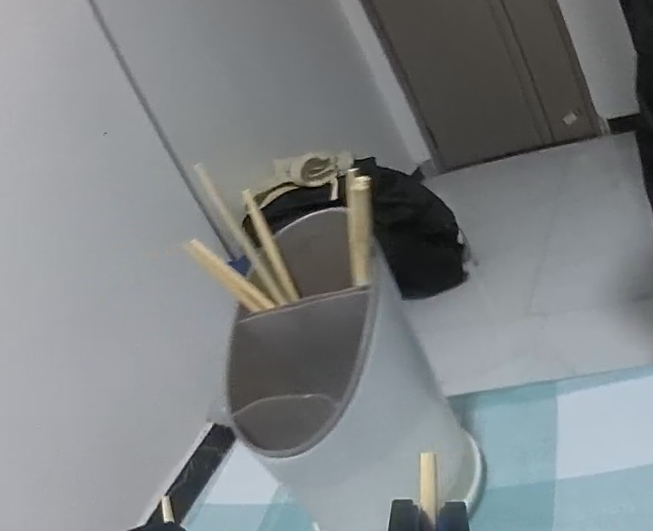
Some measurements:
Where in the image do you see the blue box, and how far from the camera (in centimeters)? not in frame
Depth of the holder at (348,405) from the viewer in centimeters? Number only. 23
what depth is the spot at (548,280) at
Report lengths in centimeters. Number only. 126
